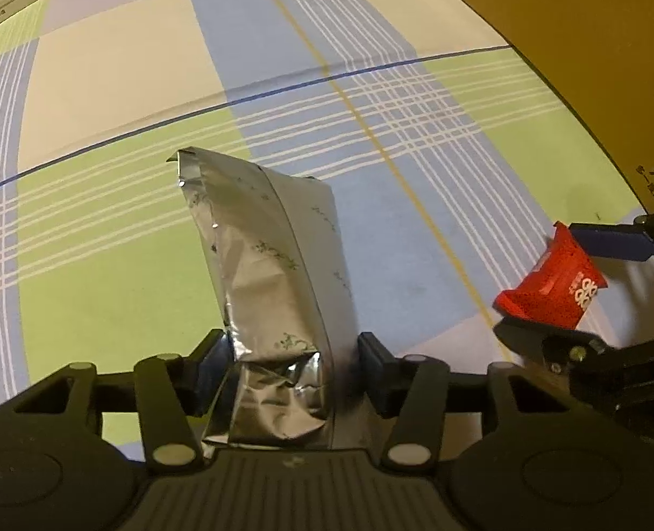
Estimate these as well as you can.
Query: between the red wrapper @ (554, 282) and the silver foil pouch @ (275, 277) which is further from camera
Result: The red wrapper
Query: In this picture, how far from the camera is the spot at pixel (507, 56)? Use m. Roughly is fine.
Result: Approx. 0.28 m
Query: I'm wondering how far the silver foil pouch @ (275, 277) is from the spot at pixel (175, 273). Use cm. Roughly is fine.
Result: Approx. 9 cm
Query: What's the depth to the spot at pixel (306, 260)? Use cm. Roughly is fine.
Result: Approx. 13 cm
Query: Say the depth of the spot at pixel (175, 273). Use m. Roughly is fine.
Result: Approx. 0.18 m
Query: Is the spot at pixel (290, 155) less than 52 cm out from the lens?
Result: Yes
